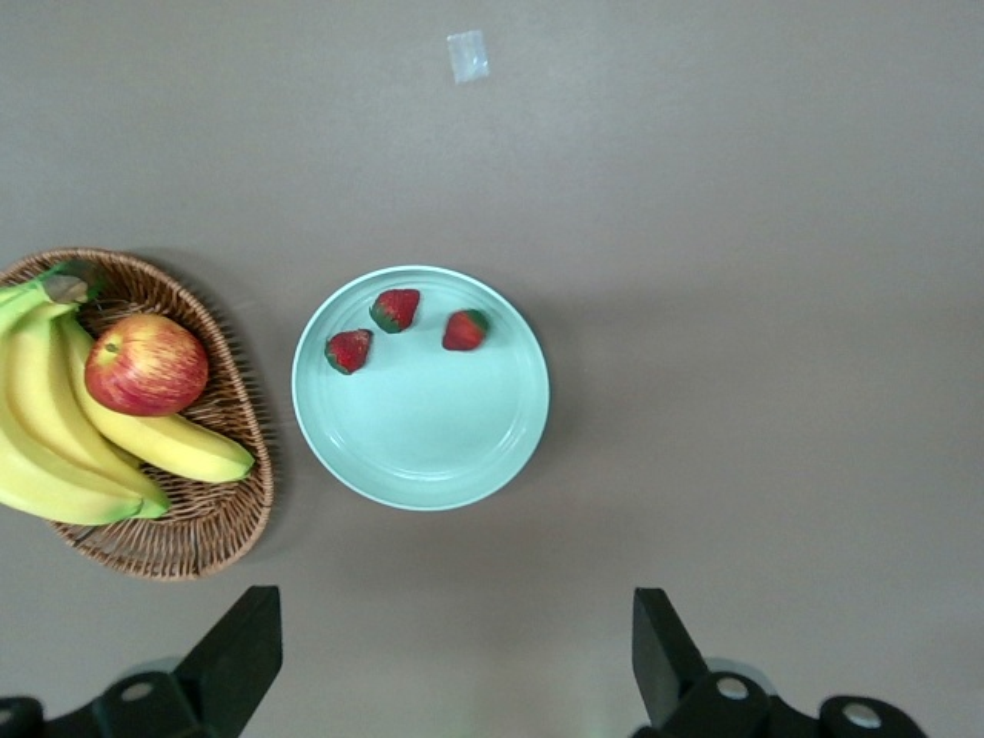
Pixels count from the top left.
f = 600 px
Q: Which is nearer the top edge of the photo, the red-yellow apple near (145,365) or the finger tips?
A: The red-yellow apple near (145,365) is nearer the top of the photo than the finger tips.
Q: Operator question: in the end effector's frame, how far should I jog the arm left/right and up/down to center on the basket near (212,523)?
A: To line the gripper up with the basket near (212,523) in its own frame, it should move 234 millimeters left and 95 millimeters down.
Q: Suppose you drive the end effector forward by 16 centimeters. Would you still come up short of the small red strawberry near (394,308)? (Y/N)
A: Y
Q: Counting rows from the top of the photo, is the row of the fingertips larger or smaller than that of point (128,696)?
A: The row number is smaller for the fingertips.
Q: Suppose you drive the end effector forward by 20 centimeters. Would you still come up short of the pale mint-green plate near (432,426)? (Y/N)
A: Y
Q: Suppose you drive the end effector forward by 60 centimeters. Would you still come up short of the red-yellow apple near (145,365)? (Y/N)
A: N
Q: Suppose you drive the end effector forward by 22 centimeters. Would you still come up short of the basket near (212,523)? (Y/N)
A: Y
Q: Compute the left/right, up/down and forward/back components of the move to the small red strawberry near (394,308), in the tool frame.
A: You'd move 65 millimeters left, 87 millimeters up and 278 millimeters forward.
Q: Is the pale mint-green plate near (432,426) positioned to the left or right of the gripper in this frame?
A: Easy: left.
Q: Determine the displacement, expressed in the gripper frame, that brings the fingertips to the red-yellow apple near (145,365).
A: Using the gripper's own axes, the move from the fingertips to the red-yellow apple near (145,365) is 230 millimeters left, 48 millimeters up and 244 millimeters forward.
